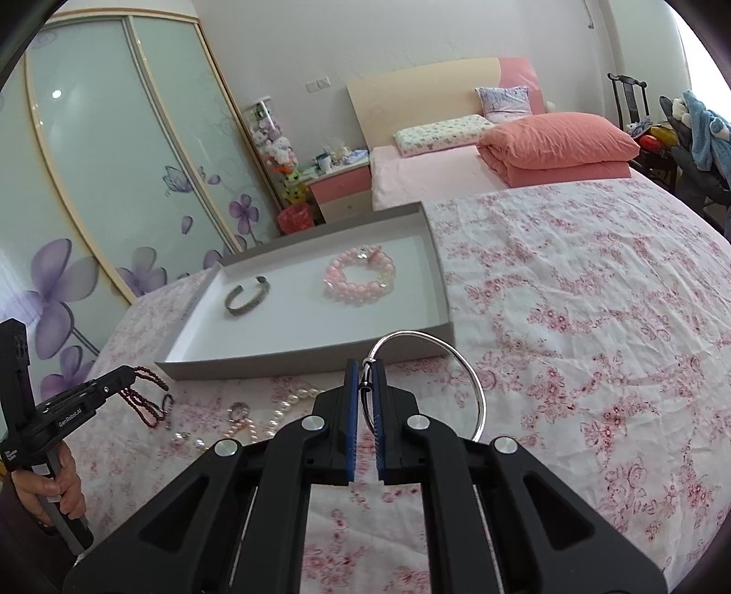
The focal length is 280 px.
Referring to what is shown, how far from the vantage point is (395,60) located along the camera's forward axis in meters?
1.51

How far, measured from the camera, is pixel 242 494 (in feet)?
0.18

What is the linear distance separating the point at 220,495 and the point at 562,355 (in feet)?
0.70

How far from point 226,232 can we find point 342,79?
139.8cm

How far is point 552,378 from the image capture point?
0.511 feet

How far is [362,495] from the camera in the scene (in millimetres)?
143

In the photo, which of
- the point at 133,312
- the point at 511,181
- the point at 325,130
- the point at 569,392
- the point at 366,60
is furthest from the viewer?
the point at 325,130

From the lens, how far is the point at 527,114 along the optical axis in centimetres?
146.1

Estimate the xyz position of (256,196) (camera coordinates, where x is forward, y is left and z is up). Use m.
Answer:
(1.961, 0.832, 0.768)

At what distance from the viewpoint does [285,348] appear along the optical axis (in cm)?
26.2

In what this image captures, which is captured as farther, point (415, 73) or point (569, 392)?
point (415, 73)

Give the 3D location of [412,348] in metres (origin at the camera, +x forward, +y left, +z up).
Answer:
(0.197, -0.034, -0.037)

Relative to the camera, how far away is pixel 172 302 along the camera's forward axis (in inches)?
17.72

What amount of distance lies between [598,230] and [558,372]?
0.662ft

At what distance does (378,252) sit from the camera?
12.25 inches

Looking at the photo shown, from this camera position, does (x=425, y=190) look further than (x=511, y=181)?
Yes

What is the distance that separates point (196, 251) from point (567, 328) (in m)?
1.57

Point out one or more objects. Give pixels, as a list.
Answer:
- thin silver bangle (477, 388)
